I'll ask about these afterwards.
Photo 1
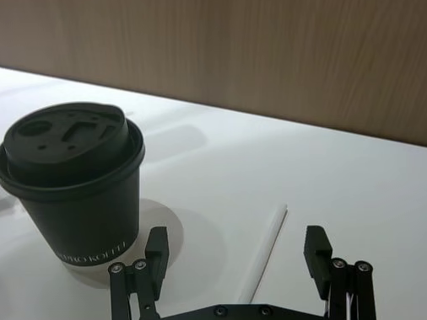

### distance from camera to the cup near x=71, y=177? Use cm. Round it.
Approximately 19cm.

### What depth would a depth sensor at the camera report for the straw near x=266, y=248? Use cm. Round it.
Maybe 27cm.

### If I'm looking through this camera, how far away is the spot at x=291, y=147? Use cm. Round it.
It's roughly 39cm from the lens.

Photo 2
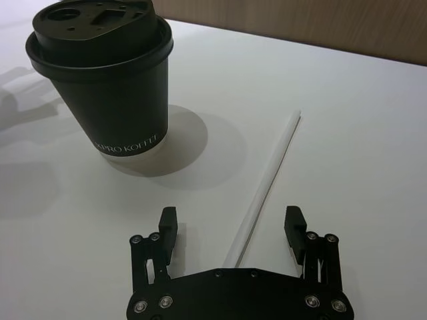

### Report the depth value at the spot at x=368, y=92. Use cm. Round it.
The spot at x=368, y=92 sits about 30cm away.

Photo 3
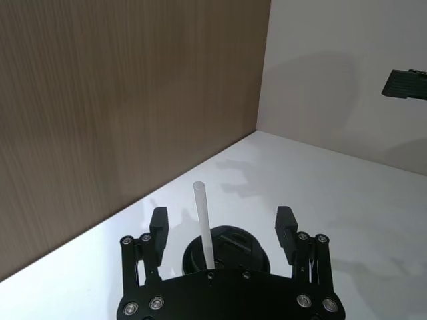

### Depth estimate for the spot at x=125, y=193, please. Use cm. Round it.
Approximately 48cm.

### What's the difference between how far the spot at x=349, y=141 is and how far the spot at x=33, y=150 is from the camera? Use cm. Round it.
Looks like 39cm.

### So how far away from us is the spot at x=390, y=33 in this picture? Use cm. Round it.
Its depth is about 58cm.

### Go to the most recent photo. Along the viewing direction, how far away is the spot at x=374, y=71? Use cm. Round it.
I'd say 62cm.

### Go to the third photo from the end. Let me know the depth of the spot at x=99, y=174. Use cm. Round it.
I'd estimate 19cm.

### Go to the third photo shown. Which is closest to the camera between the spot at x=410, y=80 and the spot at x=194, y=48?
the spot at x=410, y=80

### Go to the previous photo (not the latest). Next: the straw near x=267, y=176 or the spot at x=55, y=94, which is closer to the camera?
It looks like the straw near x=267, y=176 is nearer.

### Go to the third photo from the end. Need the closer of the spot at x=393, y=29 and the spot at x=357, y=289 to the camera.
The spot at x=357, y=289 is nearer.

